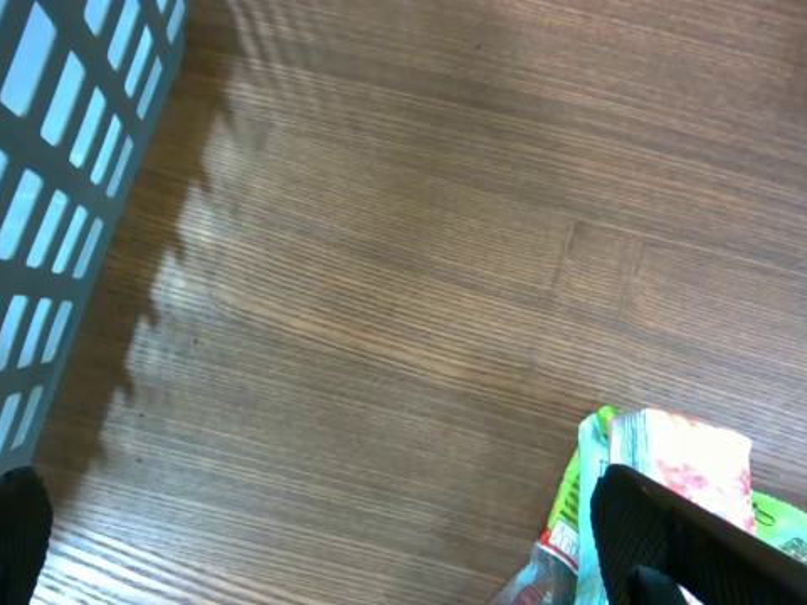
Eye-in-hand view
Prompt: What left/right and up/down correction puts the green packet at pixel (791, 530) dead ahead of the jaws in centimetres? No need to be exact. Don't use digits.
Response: Right twenty-two centimetres, down thirteen centimetres.

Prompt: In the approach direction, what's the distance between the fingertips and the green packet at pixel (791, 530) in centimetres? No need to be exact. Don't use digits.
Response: Eleven centimetres.

